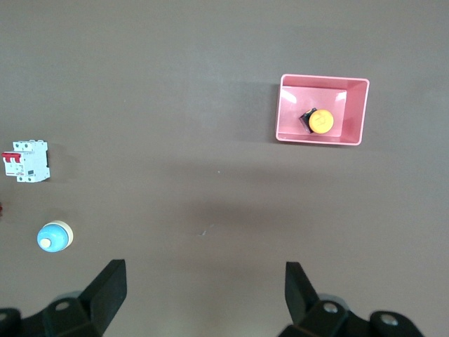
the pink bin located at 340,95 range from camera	508 mm
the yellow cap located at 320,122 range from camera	442 mm
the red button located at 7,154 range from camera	479 mm
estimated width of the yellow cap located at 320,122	40 mm
